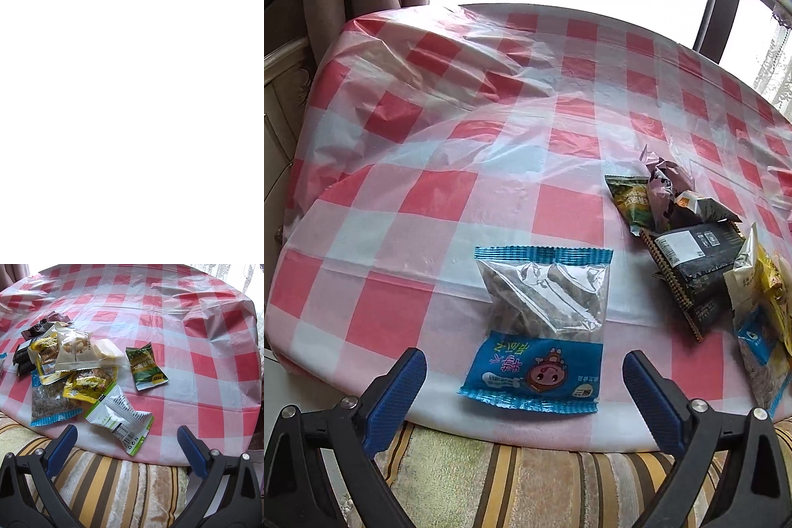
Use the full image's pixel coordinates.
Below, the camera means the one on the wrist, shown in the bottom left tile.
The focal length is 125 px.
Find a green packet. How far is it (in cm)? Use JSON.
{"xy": [147, 367], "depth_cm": 17.7}
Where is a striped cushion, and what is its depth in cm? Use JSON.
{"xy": [105, 483], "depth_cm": 8.9}
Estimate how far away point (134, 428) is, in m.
0.13
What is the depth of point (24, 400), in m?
0.16
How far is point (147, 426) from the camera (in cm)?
15.1
